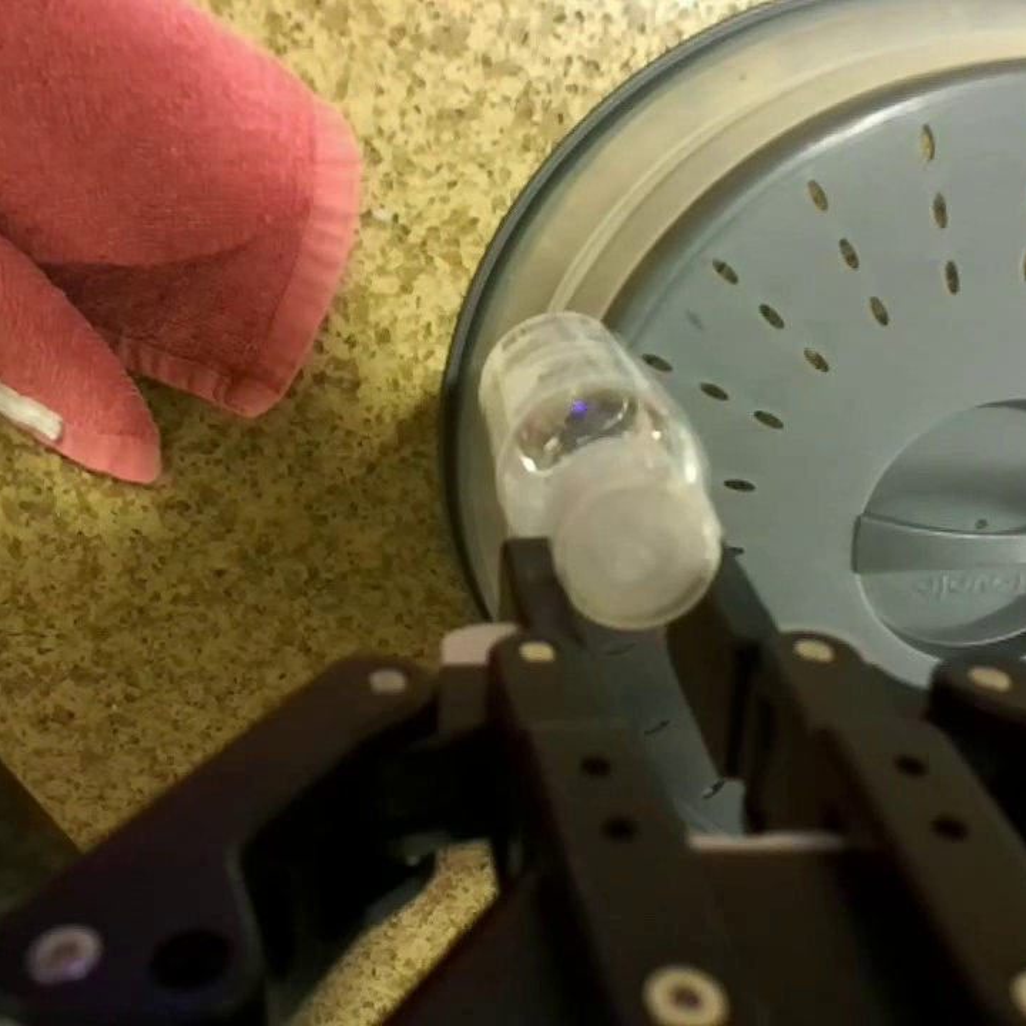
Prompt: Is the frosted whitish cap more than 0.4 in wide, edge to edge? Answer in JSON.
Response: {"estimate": true}

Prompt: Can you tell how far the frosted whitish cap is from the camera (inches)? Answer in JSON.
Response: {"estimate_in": 6}

